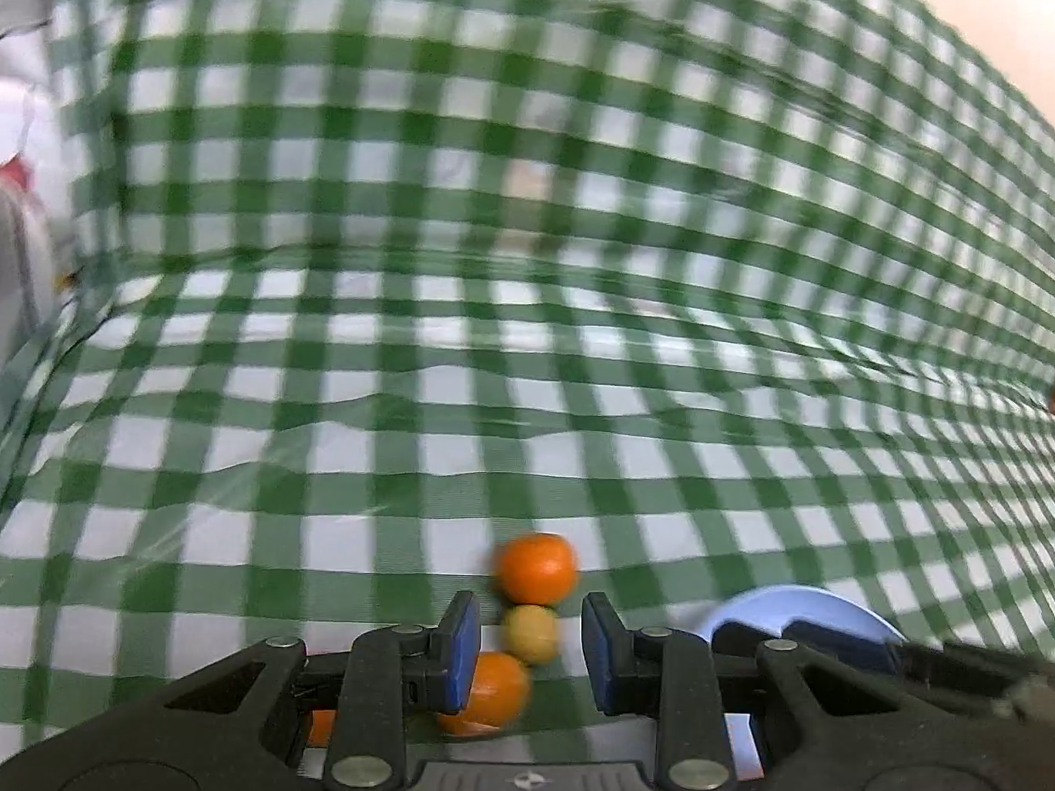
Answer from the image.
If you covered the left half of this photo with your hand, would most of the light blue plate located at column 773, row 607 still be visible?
yes
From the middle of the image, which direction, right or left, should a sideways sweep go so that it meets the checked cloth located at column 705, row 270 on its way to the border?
right
